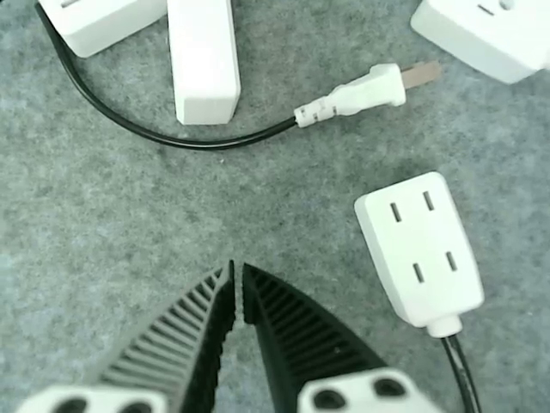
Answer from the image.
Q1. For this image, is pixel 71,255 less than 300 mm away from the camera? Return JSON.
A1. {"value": true}

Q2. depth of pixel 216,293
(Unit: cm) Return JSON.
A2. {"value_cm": 11.0}

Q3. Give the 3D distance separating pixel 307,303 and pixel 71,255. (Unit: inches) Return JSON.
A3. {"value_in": 4.2}

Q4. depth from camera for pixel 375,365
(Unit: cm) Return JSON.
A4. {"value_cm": 8.3}

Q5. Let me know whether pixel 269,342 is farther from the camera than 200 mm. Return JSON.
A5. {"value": false}

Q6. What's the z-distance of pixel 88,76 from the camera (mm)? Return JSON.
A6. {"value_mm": 166}

